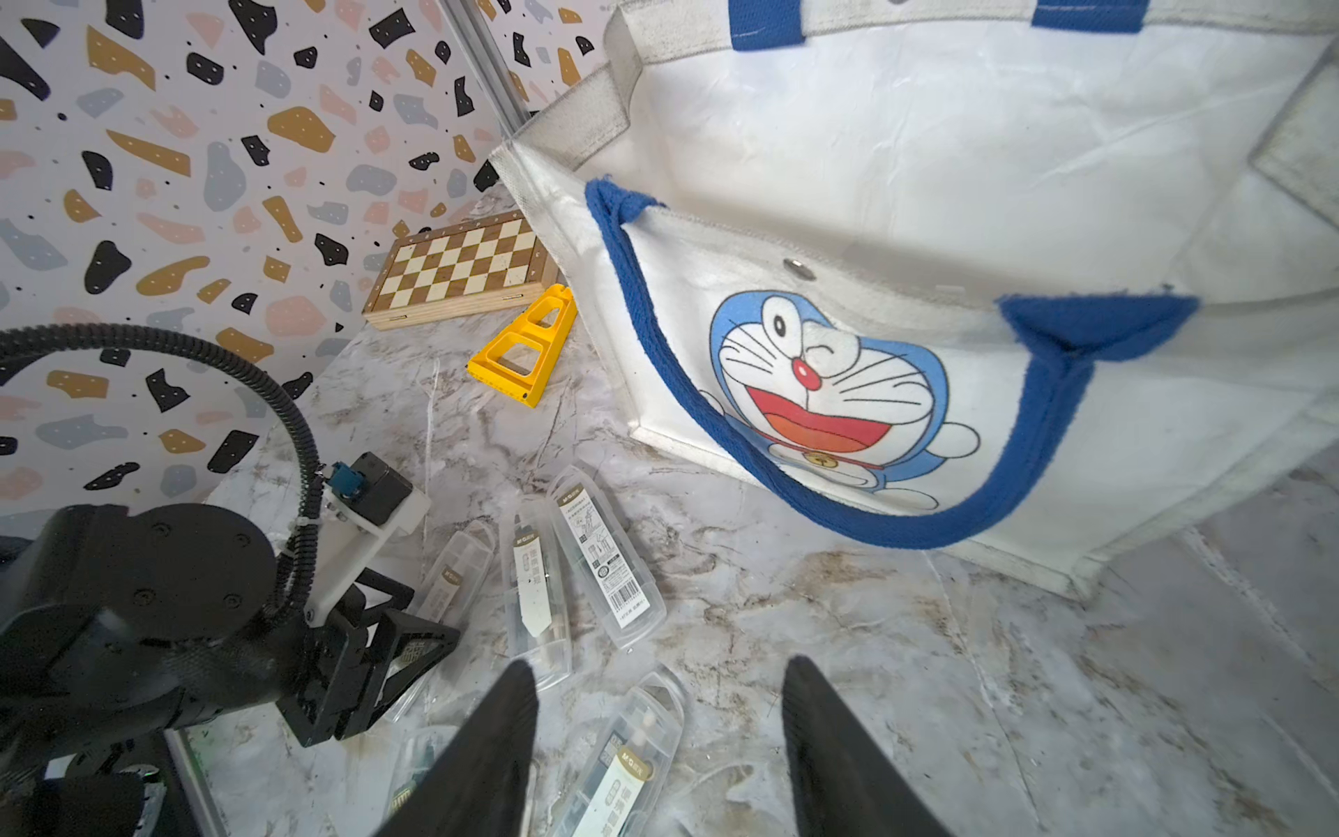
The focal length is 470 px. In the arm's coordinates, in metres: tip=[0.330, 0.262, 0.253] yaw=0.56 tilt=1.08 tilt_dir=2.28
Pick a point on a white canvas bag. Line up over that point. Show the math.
White canvas bag: pixel (942, 183)
Going straight down, the gripper lands at: (767, 731)
Error right in the image ≈ 0.144 m
Error up in the image ≈ 0.251 m
Image right, in the arm's axes = (cos(yaw), sin(yaw)) = (cos(0.56), sin(0.56)) = (0.847, 0.531)
Image up, in the arm's axes = (-sin(yaw), cos(yaw)) = (-0.531, 0.847)
Move = error right × image right + error up × image up = 0.144 × (0.847, 0.531) + 0.251 × (-0.531, 0.847) = (-0.011, 0.289) m
Goal = tip + move = (0.330, 0.262) + (-0.011, 0.289) = (0.319, 0.551) m
Distance to move = √((-0.011)² + 0.289²) = 0.289 m
Lined up already (within 0.02 m)? 0.289 ≥ 0.02, so no
